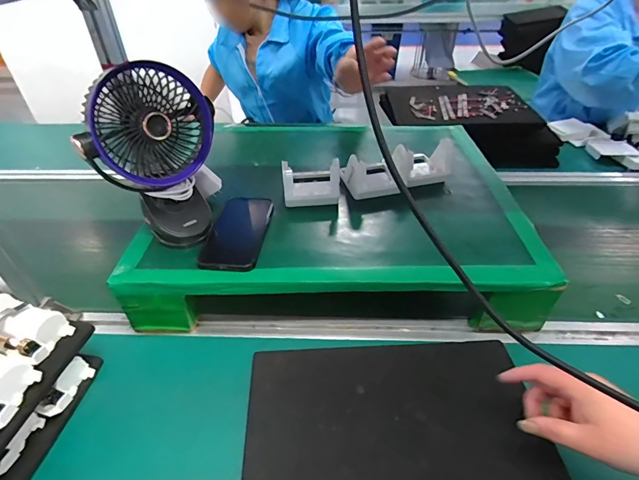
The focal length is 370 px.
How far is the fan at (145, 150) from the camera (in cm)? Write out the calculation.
Opposite edges: (160, 62), (161, 243)
True size ≈ 25.3 cm
Apparent size = √((161 - 160)² + (243 - 62)²) = 181 px
Depth = focal length · true size / apparent size = 370 · 25.3 / 181 = 51.7 cm
